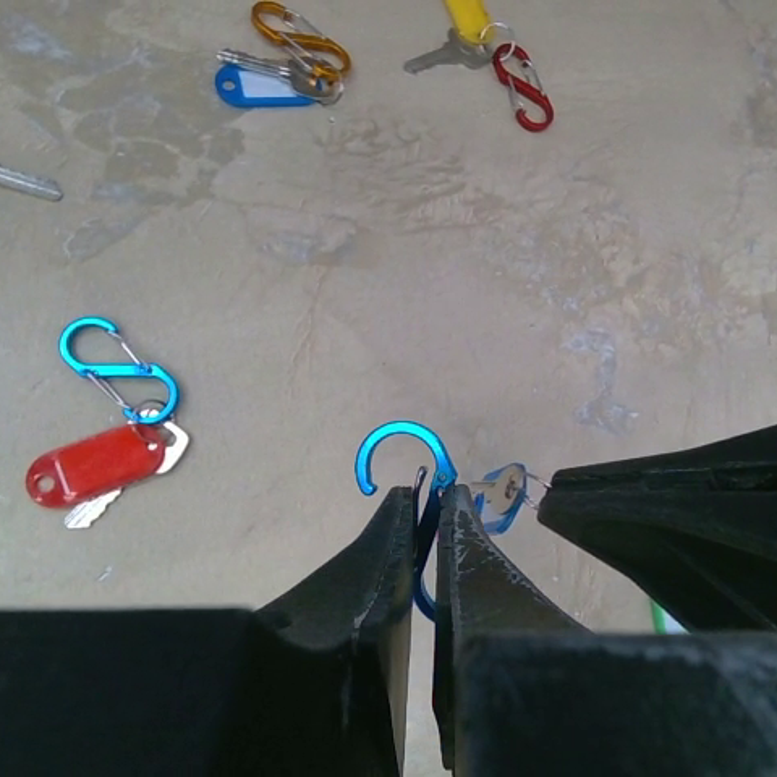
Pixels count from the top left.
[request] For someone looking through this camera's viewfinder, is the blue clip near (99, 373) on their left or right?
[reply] Left
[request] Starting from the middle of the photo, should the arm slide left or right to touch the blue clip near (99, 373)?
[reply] Left
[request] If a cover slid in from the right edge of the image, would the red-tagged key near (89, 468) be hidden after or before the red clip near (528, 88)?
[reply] After
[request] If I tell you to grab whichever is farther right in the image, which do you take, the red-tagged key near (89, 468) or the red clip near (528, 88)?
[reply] The red clip
